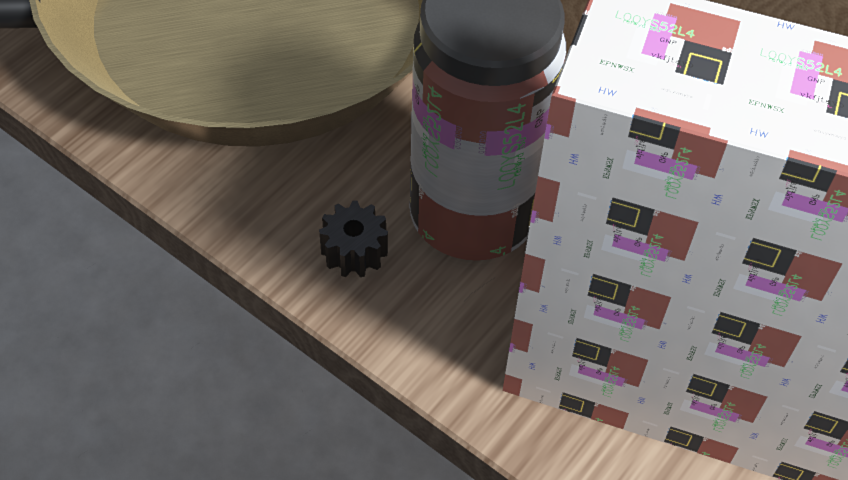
1. Tell me the distance from the viewpoint to the surface at (x=600, y=131). [m]
~0.406 metres
2. Tell me the distance from the viewpoint to the gear at pixel (x=354, y=239). [m]
~0.598 metres
3. Tell me the distance from the viewpoint to the surface at (x=602, y=367). [m]
~0.526 metres
4. Tell me the distance from the viewpoint to the jar at pixel (x=481, y=120). [m]
~0.519 metres
5. Tell me the distance from the viewpoint to the surface at (x=297, y=52). [m]
~0.686 metres
6. Tell me the distance from the viewpoint to the surface at (x=674, y=62). [m]
~0.408 metres
7. How far do you reckon the jar at pixel (x=481, y=120) is from the surface at (x=674, y=62)? [m]
~0.126 metres
